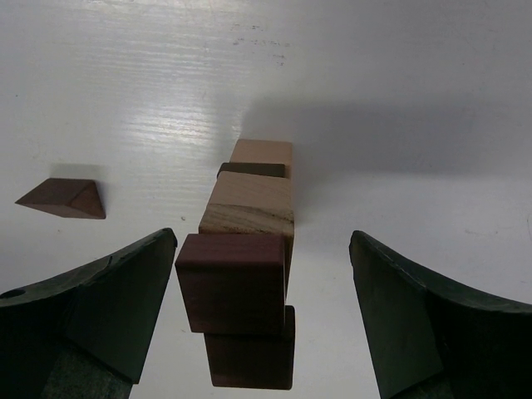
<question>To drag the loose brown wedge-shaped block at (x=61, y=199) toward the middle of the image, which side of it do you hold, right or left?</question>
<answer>right</answer>
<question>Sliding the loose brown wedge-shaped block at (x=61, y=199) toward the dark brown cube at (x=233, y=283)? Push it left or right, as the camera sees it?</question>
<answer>right</answer>
